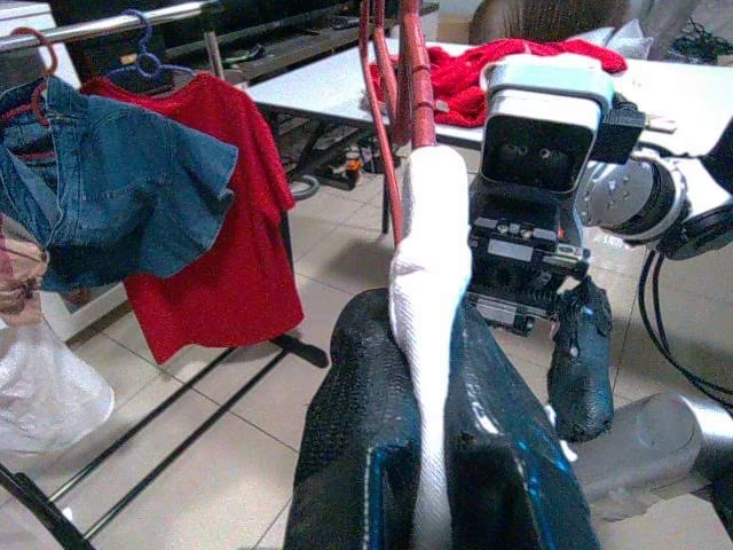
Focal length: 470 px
the spot at pixel (168, 240) observed depth = 88.4 centimetres.
depth order the spot at pixel (64, 85) vs the spot at pixel (70, 431) - farther = The spot at pixel (70, 431).
depth at the spot at pixel (260, 425) = 111.4 centimetres.
3D distance between the spot at pixel (64, 85) and the spot at pixel (24, 454) = 64.0 centimetres.
the spot at pixel (139, 313) camera depth = 103.3 centimetres.
depth at the spot at pixel (24, 454) = 83.2 centimetres.
